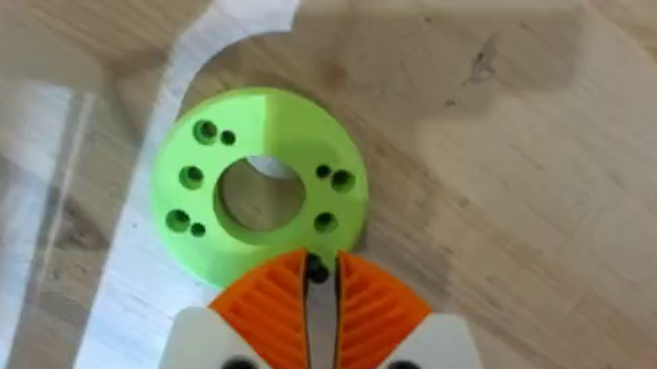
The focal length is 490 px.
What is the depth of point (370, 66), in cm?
20.4
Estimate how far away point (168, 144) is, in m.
0.18
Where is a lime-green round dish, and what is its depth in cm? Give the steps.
Location: (255, 121)
Opposite edges: (150, 201), (363, 166)
Size in the image = √((363 − 150)² + (201 − 166)²) = 216 px
Real size ≈ 8.3 cm
Depth = focal length × real size ÷ size in the image = 490 × 8.3 ÷ 216 = 18.8 cm
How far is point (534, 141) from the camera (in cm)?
21.8
